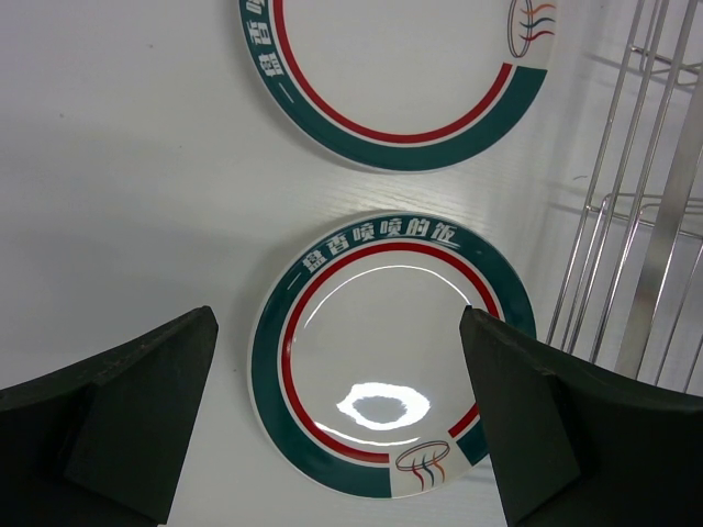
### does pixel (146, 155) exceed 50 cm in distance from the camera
no

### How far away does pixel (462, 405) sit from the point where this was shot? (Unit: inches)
12.3 in

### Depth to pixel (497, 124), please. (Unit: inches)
10.9 in

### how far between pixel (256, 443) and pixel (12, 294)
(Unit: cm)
17.7 cm

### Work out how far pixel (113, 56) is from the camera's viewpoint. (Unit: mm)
248 mm

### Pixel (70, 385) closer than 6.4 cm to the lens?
no

